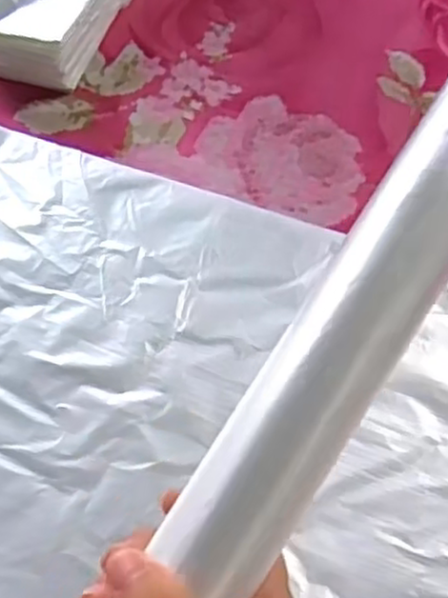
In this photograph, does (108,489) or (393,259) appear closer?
(393,259)

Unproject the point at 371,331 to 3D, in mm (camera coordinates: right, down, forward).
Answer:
(53, 12, 268)

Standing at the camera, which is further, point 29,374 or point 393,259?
point 29,374

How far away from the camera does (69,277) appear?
420 mm

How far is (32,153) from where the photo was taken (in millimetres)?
463

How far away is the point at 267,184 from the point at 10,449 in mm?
227

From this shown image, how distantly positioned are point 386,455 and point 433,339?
7.4cm

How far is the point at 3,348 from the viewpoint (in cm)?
39.6

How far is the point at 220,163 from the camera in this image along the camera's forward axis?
1.548ft

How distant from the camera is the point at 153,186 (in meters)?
0.45

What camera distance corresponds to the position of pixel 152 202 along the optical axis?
1.464 feet

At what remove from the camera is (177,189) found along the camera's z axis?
452mm

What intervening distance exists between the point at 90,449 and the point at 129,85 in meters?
0.26

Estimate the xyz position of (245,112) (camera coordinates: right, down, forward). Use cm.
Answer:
(1.3, -12.2, 49.3)

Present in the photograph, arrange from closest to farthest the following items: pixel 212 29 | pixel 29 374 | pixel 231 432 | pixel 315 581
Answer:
pixel 231 432, pixel 315 581, pixel 29 374, pixel 212 29

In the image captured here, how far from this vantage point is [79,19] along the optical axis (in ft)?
1.58

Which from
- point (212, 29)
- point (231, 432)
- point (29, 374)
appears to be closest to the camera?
point (231, 432)

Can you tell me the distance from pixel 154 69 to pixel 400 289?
12.05 inches

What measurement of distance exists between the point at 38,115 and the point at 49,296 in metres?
0.14

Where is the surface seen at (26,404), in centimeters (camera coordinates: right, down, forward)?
(-10.6, 5.7, 38.0)

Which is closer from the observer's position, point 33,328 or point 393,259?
point 393,259

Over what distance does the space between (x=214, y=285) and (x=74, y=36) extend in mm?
196

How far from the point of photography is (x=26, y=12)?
19.06 inches
